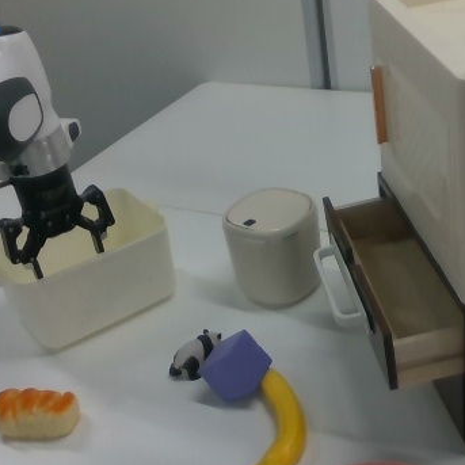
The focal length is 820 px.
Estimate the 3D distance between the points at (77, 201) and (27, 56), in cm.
22.0
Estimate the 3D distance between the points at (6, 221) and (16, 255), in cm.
4.8
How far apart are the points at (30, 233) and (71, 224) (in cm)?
5.7
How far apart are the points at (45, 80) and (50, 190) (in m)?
0.142
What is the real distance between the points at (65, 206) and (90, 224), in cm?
4.5
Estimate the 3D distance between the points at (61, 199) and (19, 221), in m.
0.068
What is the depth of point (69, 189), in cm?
110.0
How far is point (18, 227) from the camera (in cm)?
110.7
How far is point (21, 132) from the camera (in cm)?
94.8
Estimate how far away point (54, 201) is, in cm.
108.5
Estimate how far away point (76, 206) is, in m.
1.136
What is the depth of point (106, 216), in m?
1.169
